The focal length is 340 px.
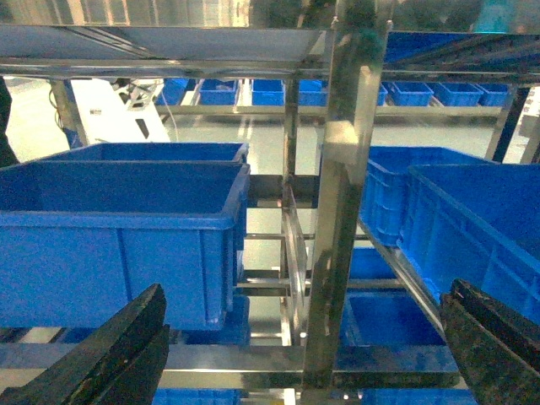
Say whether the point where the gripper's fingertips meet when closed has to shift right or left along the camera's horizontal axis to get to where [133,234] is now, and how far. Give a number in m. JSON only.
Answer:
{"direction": "left", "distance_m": 0.187}

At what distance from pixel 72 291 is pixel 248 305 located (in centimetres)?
51.8

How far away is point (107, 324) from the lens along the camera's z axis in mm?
80

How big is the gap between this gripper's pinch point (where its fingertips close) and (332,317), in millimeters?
297

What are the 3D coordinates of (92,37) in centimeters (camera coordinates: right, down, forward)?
(-18.2, -17.0, 33.2)

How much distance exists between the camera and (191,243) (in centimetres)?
42.5

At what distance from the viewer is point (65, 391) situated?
0.062m

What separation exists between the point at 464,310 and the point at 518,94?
1.128 meters

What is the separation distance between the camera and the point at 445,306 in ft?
0.330

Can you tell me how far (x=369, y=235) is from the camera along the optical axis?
2.671 feet

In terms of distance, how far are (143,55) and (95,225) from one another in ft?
0.813

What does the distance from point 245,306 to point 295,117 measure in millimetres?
551

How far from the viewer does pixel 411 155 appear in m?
1.076

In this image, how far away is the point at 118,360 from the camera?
0.076m

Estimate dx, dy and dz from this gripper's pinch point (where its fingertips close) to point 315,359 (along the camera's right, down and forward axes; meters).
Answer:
(0.035, 0.157, 0.311)

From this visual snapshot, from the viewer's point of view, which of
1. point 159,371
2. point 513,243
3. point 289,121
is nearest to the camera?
point 159,371

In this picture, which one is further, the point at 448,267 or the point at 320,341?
the point at 448,267

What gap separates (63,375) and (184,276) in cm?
39.2

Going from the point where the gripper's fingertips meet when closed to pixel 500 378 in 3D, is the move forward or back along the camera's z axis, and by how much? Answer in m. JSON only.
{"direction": "back", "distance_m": 0.021}

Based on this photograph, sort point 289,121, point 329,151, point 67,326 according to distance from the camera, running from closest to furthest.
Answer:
point 329,151 → point 67,326 → point 289,121

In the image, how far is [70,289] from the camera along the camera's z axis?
45.5 centimetres

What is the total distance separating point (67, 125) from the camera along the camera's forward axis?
3.305ft

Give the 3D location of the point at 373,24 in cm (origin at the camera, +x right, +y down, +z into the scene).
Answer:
(6.6, -13.0, 23.6)

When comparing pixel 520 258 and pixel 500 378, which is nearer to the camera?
pixel 500 378

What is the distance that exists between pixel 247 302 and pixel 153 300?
85.1cm

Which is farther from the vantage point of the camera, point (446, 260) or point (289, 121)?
point (289, 121)

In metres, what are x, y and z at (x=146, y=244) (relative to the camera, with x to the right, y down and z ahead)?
(-0.165, 0.041, 0.426)
